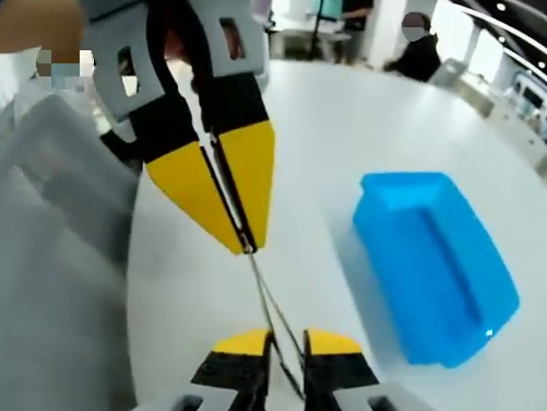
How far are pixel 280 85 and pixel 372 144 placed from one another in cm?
25.4

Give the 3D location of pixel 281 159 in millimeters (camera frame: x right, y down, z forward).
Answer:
(9, -57, 283)

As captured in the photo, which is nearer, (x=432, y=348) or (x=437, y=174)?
(x=432, y=348)

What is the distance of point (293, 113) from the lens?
1.214 ft

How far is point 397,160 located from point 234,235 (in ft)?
1.008

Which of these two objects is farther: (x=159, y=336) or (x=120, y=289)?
(x=120, y=289)

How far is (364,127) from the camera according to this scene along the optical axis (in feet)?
1.184

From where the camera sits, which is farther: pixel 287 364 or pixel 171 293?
pixel 171 293

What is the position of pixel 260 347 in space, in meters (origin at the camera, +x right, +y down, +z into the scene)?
(-0.006, 0.054, 0.076)

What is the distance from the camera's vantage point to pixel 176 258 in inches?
7.37

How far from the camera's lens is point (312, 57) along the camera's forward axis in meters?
1.751

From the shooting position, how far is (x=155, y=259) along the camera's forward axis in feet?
0.605

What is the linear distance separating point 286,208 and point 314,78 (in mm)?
442

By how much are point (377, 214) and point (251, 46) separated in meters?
0.153

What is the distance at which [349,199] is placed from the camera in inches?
9.62

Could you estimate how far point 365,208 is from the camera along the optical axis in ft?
0.634

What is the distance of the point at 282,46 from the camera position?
85.25 inches

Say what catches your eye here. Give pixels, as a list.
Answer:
- tweezers [265, 302]
